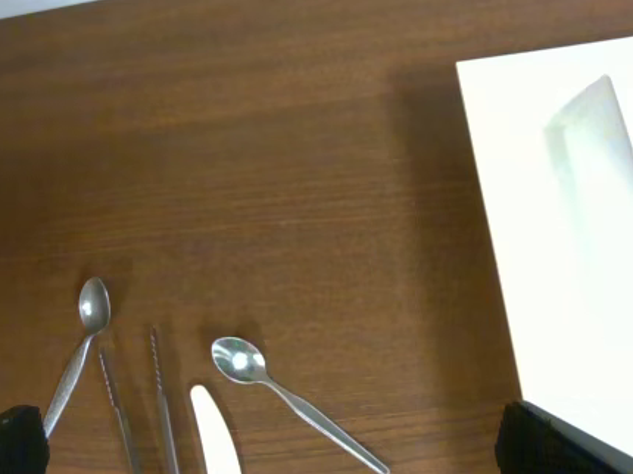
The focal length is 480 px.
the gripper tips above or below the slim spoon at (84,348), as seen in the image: below
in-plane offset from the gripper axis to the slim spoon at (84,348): left: 14.4 cm, then down: 14.5 cm
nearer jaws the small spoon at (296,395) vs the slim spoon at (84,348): small spoon
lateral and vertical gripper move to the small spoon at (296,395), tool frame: right: 1.4 cm, then down: 15.3 cm
